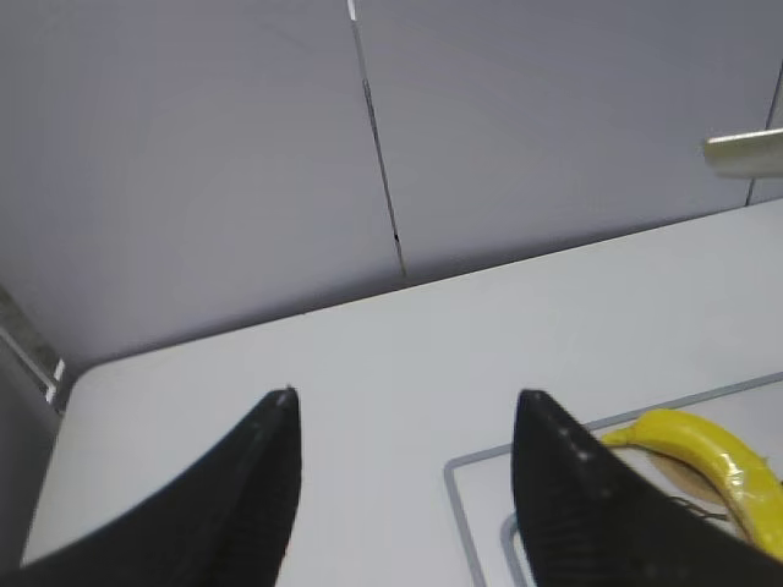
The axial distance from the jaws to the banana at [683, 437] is 279 millimetres.
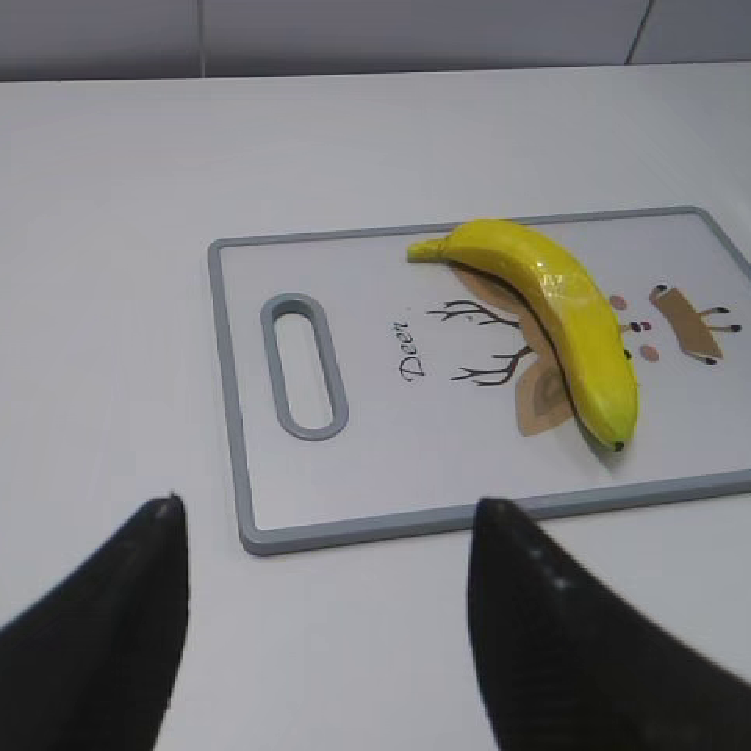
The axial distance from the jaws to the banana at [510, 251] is 369 millimetres.
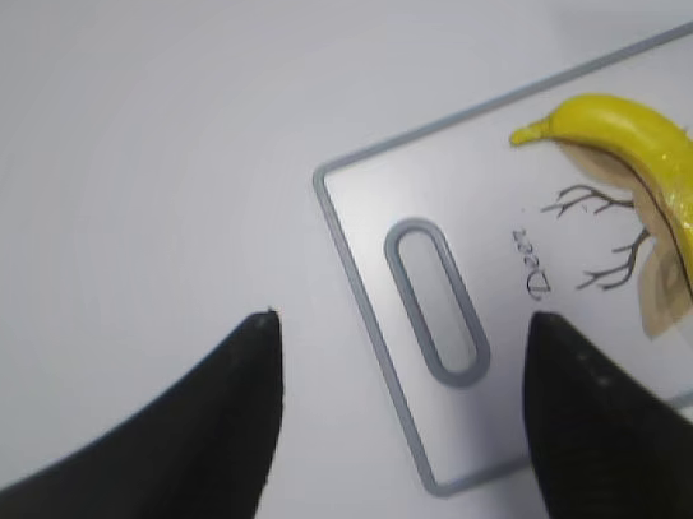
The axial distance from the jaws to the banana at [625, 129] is 258 millimetres.
